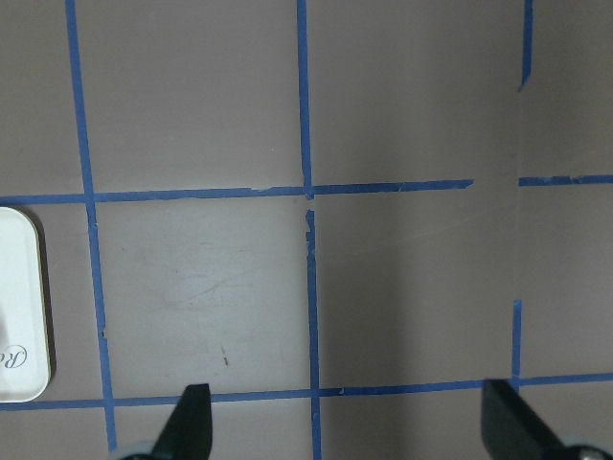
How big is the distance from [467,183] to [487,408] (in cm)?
39.7

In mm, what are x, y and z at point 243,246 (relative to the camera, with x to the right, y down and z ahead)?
(-74, 17, 503)

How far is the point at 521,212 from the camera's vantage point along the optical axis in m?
0.509

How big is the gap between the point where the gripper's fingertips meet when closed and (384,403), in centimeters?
41.0

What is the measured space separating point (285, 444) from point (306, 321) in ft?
0.510

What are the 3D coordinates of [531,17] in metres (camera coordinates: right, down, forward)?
(0.240, -0.232, 0.480)

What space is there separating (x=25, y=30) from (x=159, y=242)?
0.858 ft

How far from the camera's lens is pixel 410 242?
509 mm

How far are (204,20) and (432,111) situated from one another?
0.263 metres

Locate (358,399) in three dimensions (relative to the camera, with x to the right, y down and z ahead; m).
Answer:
(0.059, 0.200, 0.532)

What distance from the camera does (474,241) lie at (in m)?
0.511

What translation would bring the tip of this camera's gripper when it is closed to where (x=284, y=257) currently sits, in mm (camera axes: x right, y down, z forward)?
(-40, -28, 346)

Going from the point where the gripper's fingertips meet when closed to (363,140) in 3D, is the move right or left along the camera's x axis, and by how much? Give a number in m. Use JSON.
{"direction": "right", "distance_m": 0.047}

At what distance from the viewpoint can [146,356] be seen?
516 millimetres

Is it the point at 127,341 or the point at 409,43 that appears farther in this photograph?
the point at 127,341

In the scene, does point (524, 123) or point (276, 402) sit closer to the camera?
point (524, 123)

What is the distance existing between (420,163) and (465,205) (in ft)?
0.234

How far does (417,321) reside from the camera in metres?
0.522

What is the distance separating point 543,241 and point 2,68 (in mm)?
626

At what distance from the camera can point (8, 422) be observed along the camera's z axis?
0.520 m

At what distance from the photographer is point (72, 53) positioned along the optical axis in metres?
0.468

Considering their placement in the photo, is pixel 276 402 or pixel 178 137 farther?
pixel 276 402

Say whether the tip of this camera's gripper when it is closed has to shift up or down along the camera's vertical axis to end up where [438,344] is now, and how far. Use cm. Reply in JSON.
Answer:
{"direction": "down", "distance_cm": 7.6}

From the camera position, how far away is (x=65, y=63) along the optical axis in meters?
0.469

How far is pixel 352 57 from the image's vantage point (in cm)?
47.9
